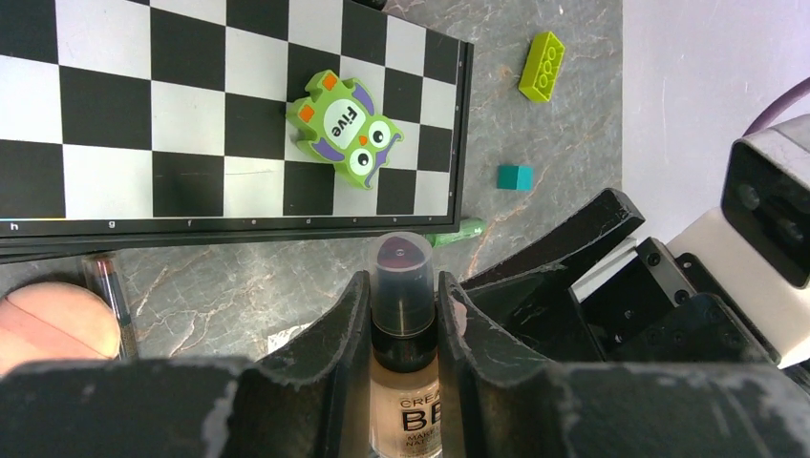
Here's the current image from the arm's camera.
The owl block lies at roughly 26.1 centimeters from the camera.
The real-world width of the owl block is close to 6.7 centimeters.
